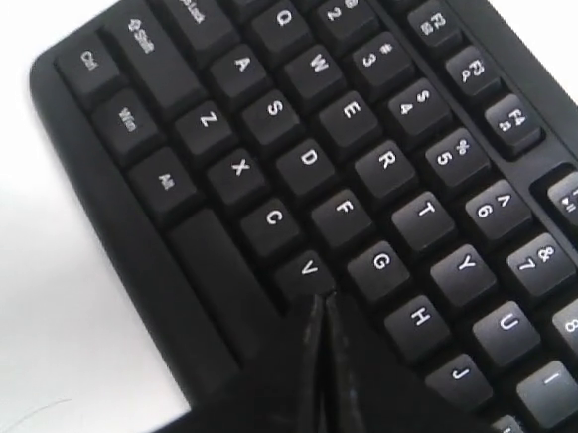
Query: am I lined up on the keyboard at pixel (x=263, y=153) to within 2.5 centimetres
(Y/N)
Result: N
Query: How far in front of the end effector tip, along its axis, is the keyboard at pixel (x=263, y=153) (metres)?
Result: 0.048 metres
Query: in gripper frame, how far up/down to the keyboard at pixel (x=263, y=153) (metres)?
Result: 0.040 metres up
